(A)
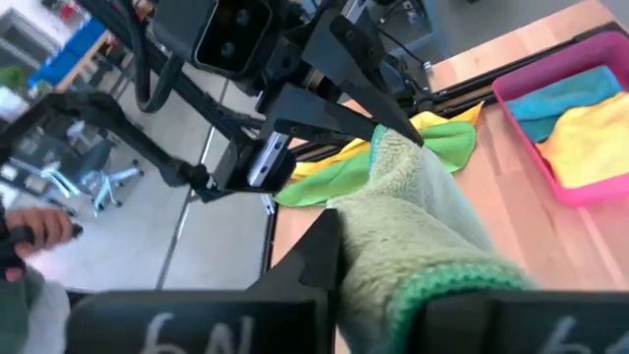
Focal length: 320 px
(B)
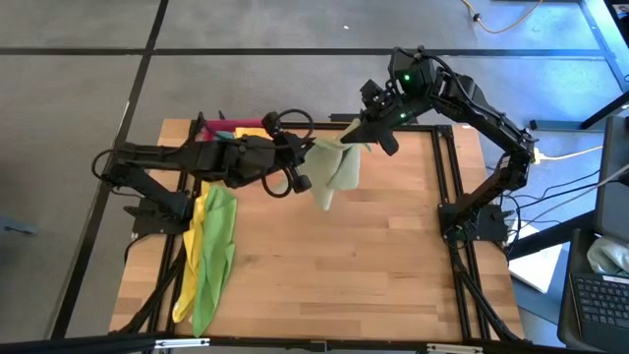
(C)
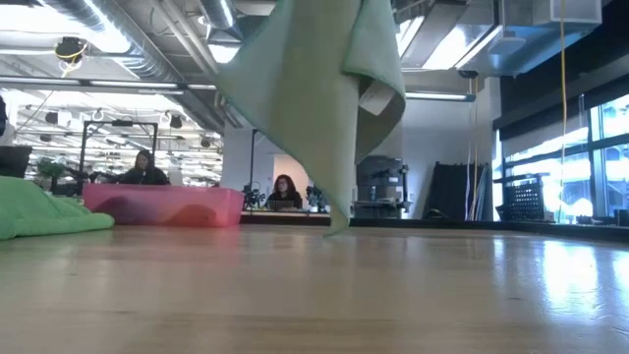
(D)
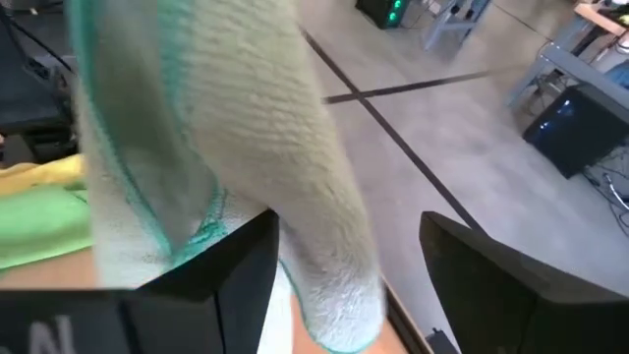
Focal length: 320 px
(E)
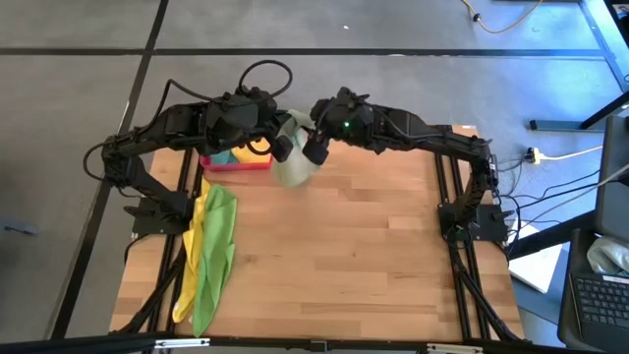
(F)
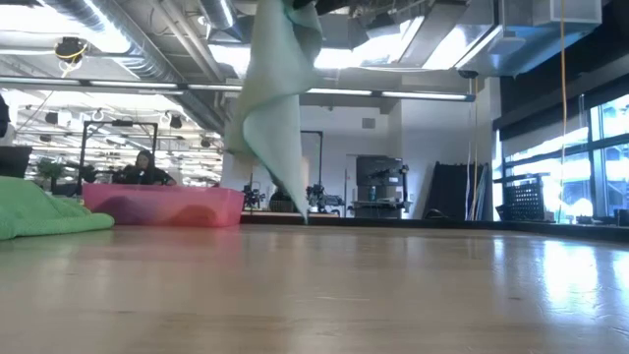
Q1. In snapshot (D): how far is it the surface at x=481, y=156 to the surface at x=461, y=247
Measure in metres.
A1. Approx. 2.433 metres

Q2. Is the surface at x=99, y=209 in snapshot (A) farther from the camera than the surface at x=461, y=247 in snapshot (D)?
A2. Yes

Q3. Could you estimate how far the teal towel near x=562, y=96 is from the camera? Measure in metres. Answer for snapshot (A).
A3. Approx. 0.515 metres

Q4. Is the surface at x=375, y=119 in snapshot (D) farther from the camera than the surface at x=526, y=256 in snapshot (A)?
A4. Yes

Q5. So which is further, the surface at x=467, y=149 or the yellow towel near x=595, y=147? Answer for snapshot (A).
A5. The surface at x=467, y=149

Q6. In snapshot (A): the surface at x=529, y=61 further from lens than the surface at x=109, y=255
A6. No

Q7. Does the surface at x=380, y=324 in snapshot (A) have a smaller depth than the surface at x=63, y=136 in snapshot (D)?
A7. Yes

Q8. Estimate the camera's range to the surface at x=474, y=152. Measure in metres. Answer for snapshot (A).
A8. Approx. 0.588 metres

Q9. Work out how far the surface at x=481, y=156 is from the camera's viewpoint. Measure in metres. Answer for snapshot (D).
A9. Approx. 2.223 metres

